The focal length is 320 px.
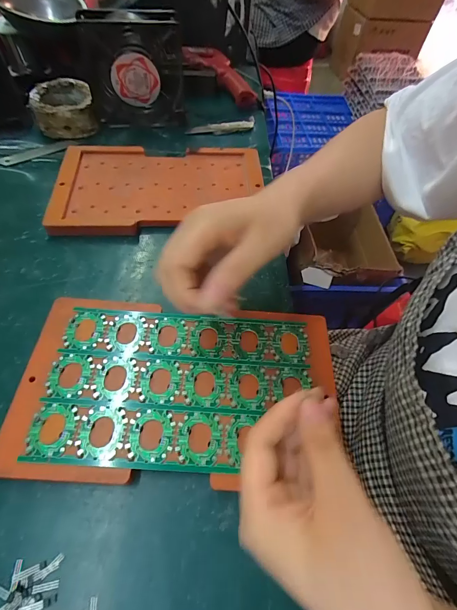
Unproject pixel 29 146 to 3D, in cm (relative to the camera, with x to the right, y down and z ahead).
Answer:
(-25.9, -20.6, 41.8)

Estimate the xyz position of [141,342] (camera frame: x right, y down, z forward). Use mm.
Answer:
(-72, 31, 265)

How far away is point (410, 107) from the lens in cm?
29.1

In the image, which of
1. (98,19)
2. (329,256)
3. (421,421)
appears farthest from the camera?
(329,256)

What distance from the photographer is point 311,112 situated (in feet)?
3.90

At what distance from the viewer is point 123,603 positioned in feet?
0.62

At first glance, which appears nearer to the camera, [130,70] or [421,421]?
[421,421]

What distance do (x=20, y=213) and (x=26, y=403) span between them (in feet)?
0.75

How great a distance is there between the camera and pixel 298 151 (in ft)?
3.39

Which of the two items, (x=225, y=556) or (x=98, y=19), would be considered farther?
(x=98, y=19)

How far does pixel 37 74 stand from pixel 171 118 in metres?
0.25

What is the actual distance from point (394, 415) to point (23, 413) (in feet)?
0.85

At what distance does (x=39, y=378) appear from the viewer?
244 millimetres

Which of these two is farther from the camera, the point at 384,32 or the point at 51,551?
the point at 384,32

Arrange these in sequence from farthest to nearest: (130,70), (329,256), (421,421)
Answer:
1. (329,256)
2. (130,70)
3. (421,421)

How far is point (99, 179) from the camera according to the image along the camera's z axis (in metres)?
0.38

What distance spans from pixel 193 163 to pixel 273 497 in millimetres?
372

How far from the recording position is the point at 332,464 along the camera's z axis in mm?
160

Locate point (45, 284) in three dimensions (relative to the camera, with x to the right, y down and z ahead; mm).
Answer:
(-175, -19, 307)

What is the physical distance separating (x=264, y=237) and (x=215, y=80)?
428 millimetres

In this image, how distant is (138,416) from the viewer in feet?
0.76

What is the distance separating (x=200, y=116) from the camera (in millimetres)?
474
